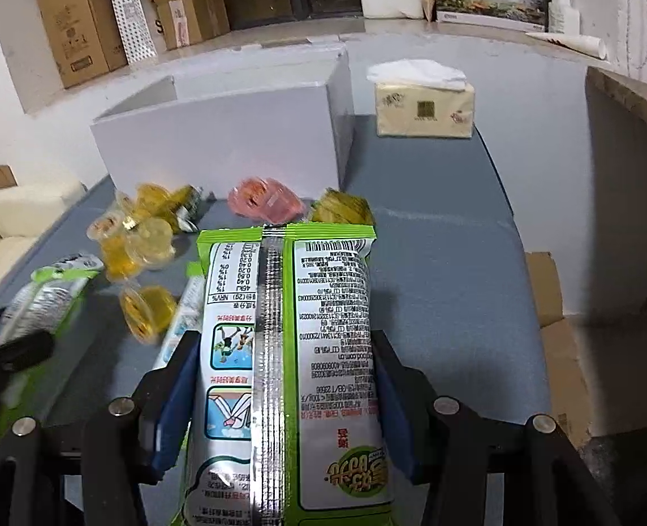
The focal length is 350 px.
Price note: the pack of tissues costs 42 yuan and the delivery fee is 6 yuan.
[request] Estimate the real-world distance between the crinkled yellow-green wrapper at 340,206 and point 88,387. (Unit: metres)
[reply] ~0.240 meters
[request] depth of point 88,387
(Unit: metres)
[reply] ~0.200 meters
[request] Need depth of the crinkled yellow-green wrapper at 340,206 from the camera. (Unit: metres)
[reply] ~0.273 meters
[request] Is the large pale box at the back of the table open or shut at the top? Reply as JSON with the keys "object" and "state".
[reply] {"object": "large pale box", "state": "open"}
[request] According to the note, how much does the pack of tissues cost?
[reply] 42 yuan
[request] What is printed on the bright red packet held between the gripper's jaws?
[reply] It's green and white, not red; it has dense text and small pictures.
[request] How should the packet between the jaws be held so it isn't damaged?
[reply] Gently by its sides, without crushing it.
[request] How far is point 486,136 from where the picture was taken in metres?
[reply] ~0.557 meters
